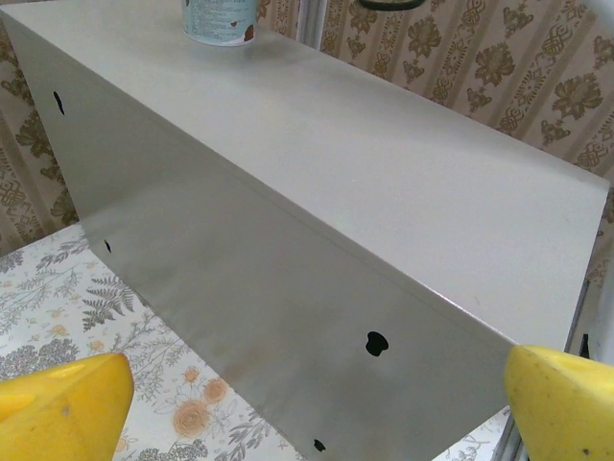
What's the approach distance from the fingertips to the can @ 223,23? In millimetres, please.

About 348 millimetres along the axis.

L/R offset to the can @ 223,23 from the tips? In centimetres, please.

Around 8.9 centimetres to the left.

